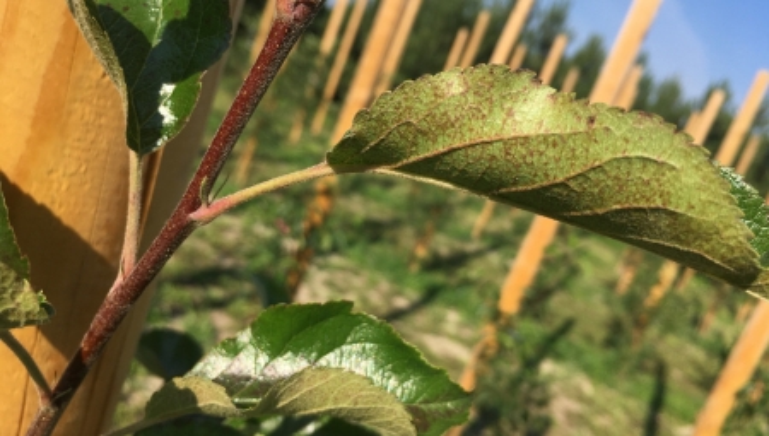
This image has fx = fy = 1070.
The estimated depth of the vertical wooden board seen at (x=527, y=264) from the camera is 4.04 m.
